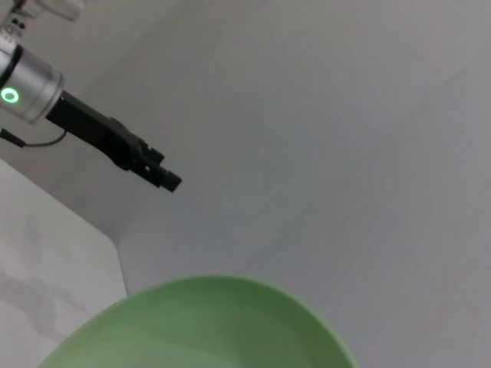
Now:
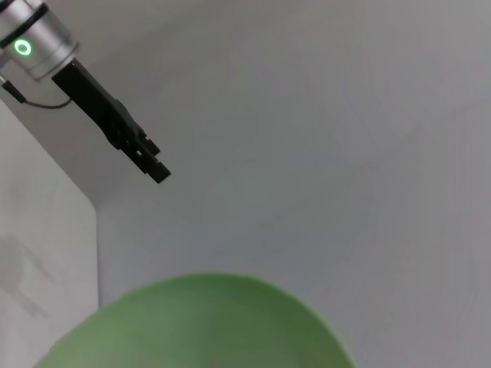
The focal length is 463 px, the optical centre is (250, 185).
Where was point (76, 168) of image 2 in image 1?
[87, 193]
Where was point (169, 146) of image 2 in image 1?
[176, 156]
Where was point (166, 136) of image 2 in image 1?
[170, 146]
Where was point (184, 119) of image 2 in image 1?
[186, 126]
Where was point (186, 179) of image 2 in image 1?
[199, 188]
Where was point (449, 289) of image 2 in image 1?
out of view
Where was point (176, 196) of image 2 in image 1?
[192, 207]
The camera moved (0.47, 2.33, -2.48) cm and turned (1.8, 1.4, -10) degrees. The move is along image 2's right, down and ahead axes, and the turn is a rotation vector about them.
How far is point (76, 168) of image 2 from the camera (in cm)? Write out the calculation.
In image 1: (87, 193)
Lens distortion: small
With the camera's turn undone = (87, 193) rotated by (-1.8, -1.4, 10) degrees = (74, 178)
Parallax in y = 178 − 168 = 10 px
Pixels from centre = 178 − 185 = -7 px
Depth = (focal length × move down − pixels from centre × move ahead) ÷ parallax = (463 × 2.33 − (-7) × (-2.48)) ÷ 10 = (1078.79 − 17.36) ÷ 10 = 1061.43 ÷ 10 = 106.1 cm
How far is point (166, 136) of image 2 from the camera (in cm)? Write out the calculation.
In image 1: (170, 146)
Lens distortion: small
With the camera's turn undone = (170, 146) rotated by (-1.8, -1.4, 10) degrees = (165, 146)
Parallax in y = 146 − 136 = 10 px
Pixels from centre = 146 − 185 = -39 px
Depth = (focal length × move down − pixels from centre × move ahead) ÷ parallax = (463 × 2.33 − (-39) × (-2.48)) ÷ 10 = (1078.79 − 96.72) ÷ 10 = 982.07 ÷ 10 = 98.2 cm
